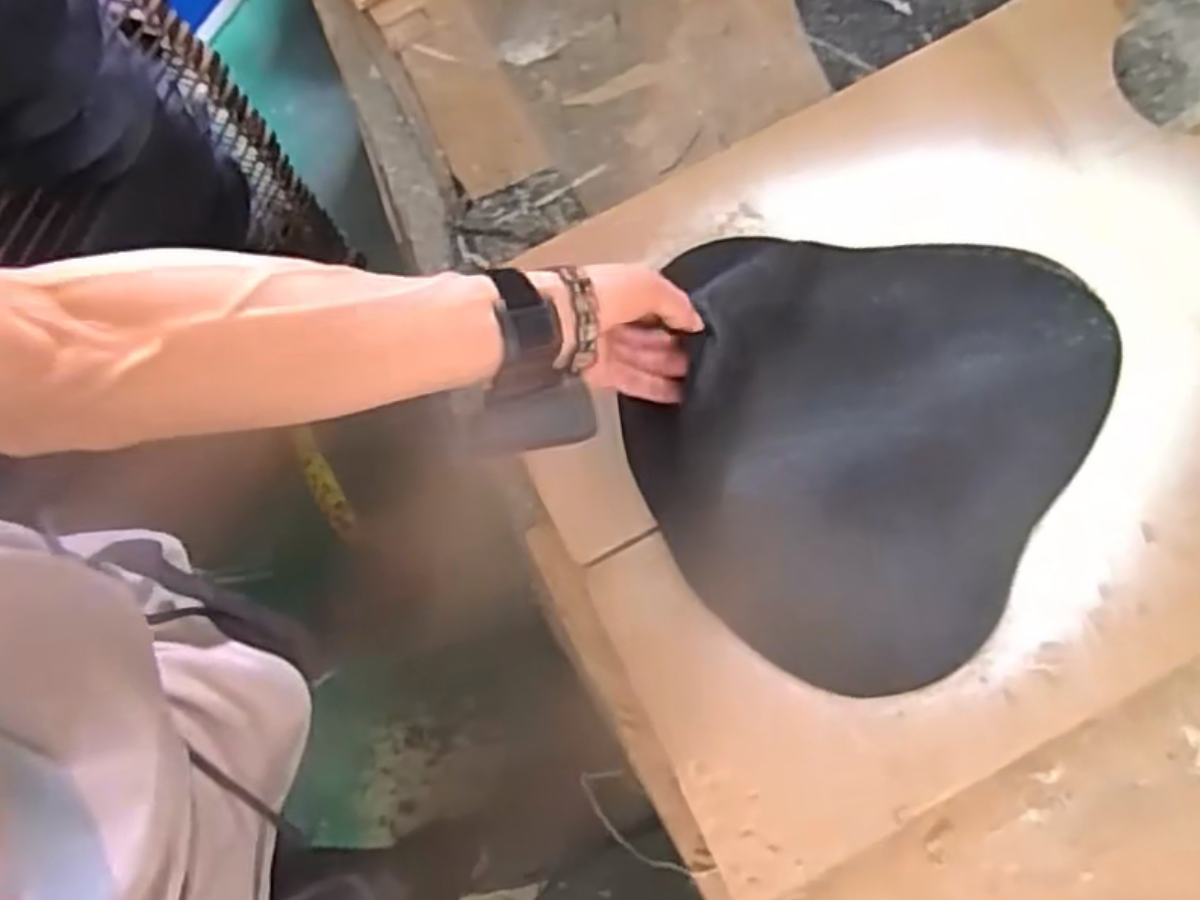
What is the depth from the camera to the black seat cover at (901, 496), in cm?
65.9
